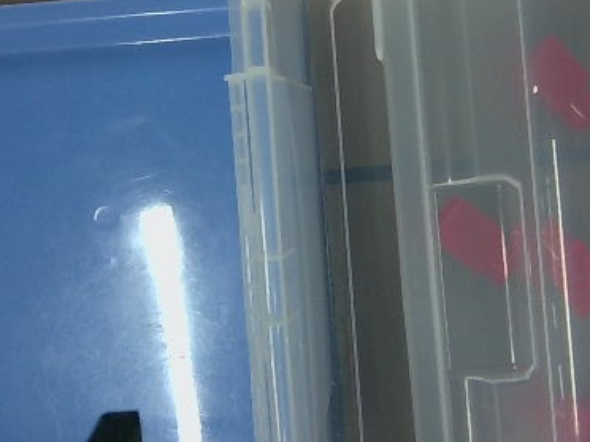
Input: Order the spot at 344,257 and the spot at 289,165 by distance to the camera: which is closest? Reply in plain English.
Output: The spot at 289,165 sits closer.
Input: 10 in — is the spot at 159,200 closer than that to the camera?
Output: no
Input: Please tell me whether the spot at 316,5 or the spot at 259,300 is farther from the camera. Reply in plain English.
Output: Farther: the spot at 316,5
Input: How far from the camera would you say the spot at 218,133 is in inches? Reply in plain English.
Output: The depth is 18.7 in.
Input: the depth at the spot at 126,54 in inches? Reply in plain English.
Output: It's roughly 18.6 in from the lens.
